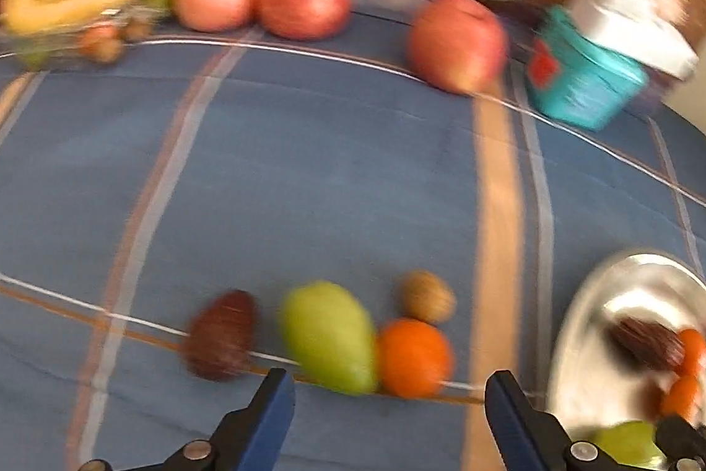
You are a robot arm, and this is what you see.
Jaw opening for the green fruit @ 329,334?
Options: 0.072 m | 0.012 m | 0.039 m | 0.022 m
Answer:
0.039 m
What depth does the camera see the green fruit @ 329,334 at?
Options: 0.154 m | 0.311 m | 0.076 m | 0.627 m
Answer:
0.154 m
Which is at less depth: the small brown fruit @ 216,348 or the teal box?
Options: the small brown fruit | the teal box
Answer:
the small brown fruit
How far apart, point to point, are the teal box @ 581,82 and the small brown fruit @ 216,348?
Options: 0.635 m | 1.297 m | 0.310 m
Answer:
0.310 m
